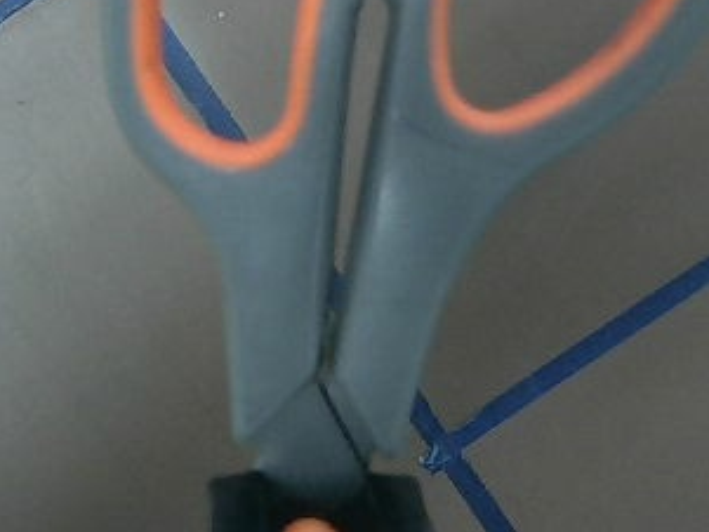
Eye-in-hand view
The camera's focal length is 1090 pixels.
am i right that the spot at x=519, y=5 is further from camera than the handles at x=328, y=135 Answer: yes
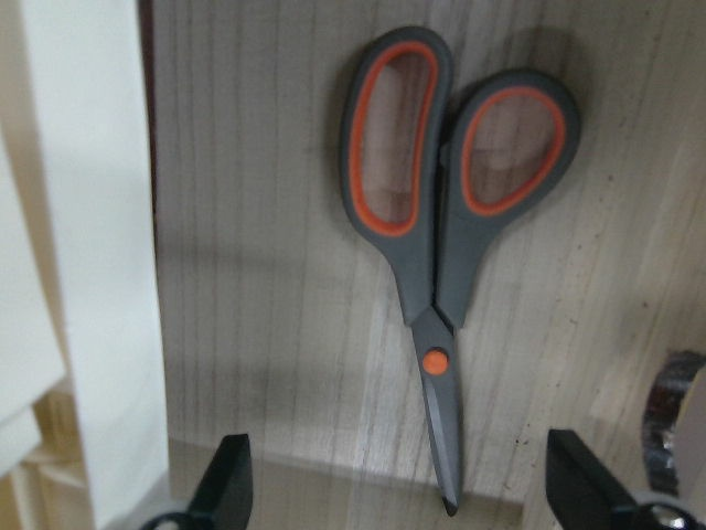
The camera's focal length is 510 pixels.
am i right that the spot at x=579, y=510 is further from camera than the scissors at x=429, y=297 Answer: no
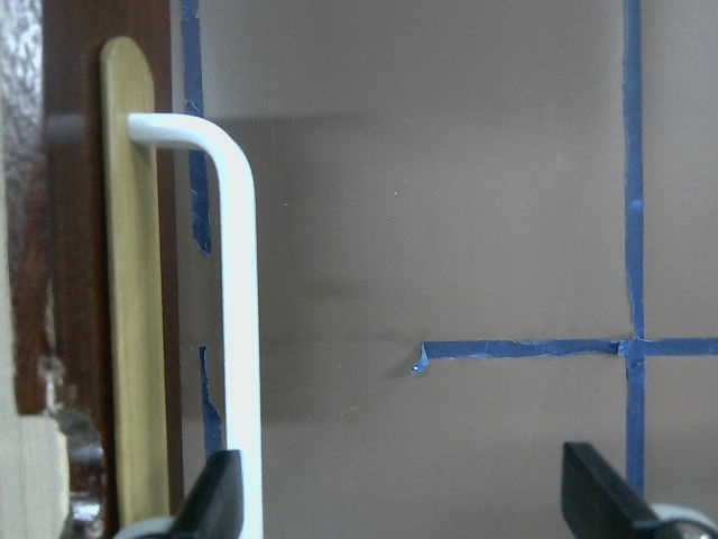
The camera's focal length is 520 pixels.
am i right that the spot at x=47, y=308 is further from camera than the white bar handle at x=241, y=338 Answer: no
